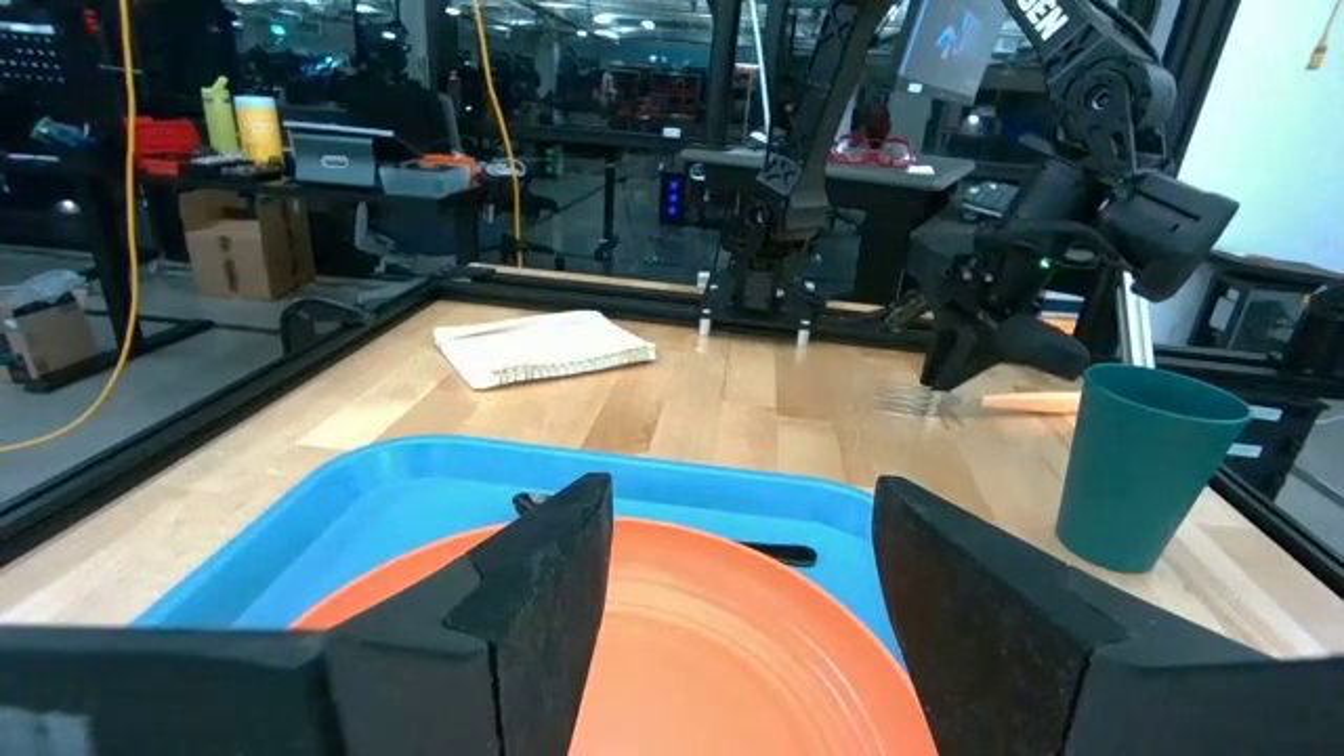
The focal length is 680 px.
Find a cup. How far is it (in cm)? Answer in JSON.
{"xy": [1164, 421], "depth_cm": 36.9}
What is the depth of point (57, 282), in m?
2.254
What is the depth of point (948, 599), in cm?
8.1
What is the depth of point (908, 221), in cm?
112.9
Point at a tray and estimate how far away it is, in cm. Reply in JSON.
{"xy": [408, 492], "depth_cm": 41.9}
